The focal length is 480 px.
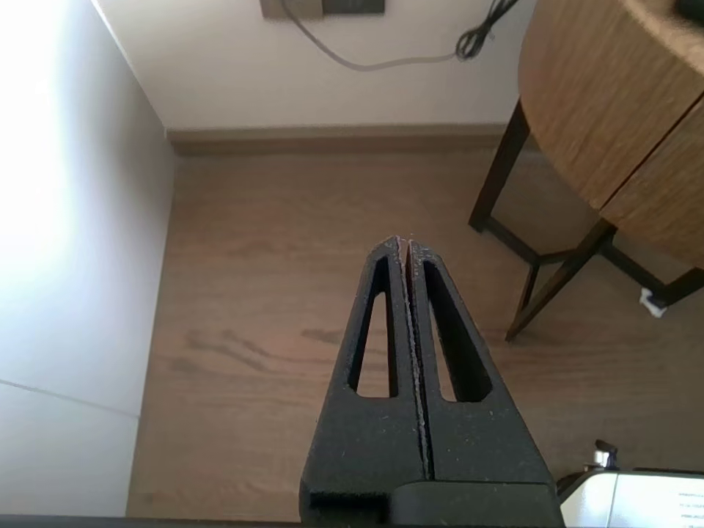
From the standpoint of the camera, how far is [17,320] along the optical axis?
1.638 ft

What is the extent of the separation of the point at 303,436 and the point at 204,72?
609 mm

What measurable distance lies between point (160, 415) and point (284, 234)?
371 millimetres

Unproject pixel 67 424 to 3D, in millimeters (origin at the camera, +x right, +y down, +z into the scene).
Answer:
(-345, 195, 582)

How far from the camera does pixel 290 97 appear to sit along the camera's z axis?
32.45 inches

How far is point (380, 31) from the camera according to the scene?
70.4 cm

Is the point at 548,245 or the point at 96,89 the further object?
the point at 548,245

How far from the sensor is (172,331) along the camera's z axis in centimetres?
82.2

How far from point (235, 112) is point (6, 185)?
1.439ft

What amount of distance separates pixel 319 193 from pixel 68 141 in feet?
1.43

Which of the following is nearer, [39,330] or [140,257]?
[39,330]

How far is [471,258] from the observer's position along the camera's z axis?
0.88 meters

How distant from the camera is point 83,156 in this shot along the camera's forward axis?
2.060 ft

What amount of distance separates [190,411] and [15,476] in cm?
29.3

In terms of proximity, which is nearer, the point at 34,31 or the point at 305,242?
the point at 34,31

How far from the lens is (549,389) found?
0.79 metres

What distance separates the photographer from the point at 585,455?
748 millimetres

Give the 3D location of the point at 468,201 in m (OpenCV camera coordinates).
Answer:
(0.224, -0.119, 0.912)

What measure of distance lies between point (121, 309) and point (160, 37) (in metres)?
0.41

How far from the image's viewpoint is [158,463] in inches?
29.44

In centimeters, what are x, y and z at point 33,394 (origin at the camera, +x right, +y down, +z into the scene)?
(-34.4, 14.1, 52.0)
